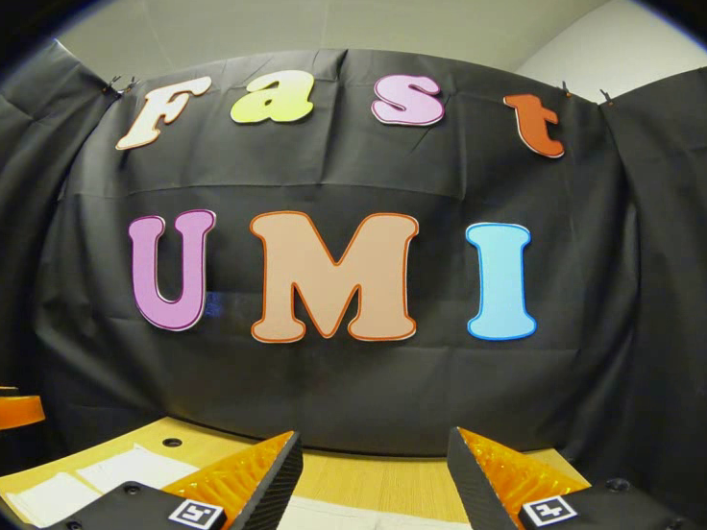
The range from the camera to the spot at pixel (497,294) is 60.1 centimeters.
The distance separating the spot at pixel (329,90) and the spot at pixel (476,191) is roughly 48.5 centimeters.
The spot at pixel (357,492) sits 45.0 centimeters from the camera.
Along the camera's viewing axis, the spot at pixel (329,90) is 69.5 centimeters out.
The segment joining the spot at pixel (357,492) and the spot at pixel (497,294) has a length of 55.6 centimeters.
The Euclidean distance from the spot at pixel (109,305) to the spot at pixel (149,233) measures 27.3 centimeters.
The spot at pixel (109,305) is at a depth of 66.0 centimeters.
